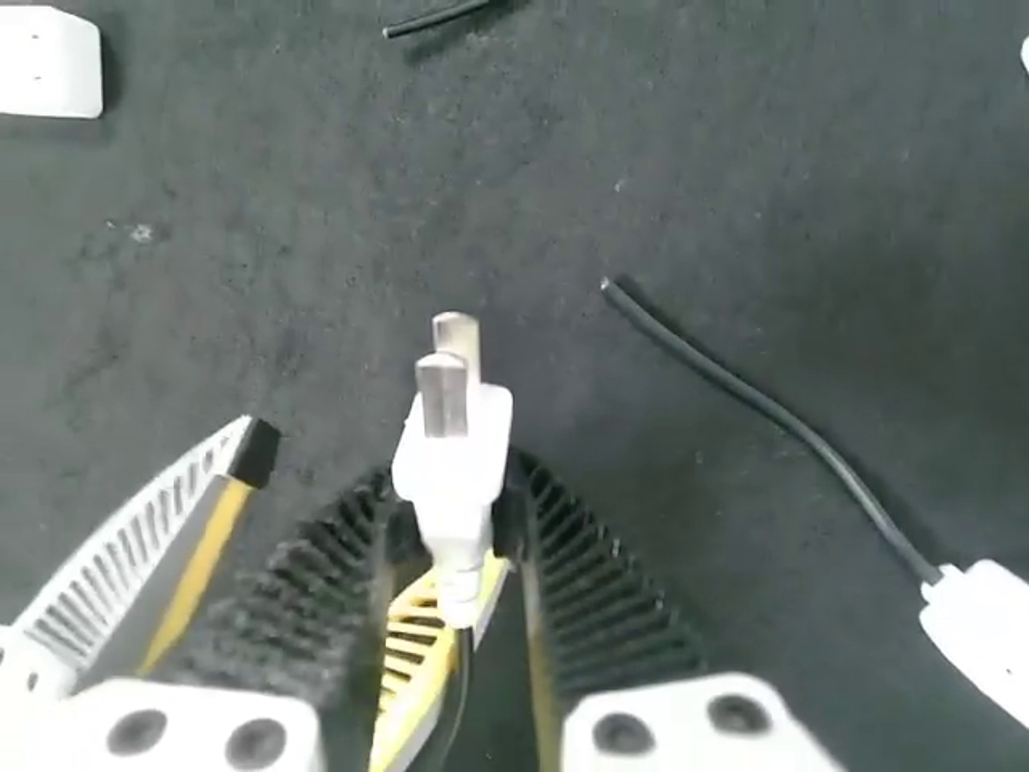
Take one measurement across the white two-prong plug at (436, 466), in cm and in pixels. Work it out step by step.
Physical size ≈ 1.7 cm
Opposite edges: (393, 458), (502, 479)
Apparent size = √((502 − 393)² + (479 − 458)²) = 111 px
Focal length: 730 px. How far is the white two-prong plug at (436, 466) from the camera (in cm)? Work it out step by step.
Distance from the camera = focal length × physical size / apparent size = 730 × 1.7 / 111 = 11.2 cm
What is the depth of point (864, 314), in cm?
20.6
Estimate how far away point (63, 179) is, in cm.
25.4
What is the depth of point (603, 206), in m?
0.216
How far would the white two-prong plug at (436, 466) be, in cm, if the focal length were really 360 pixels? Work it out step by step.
Distance from the camera = focal length × physical size / apparent size = 360 × 1.7 / 111 = 5.5 cm
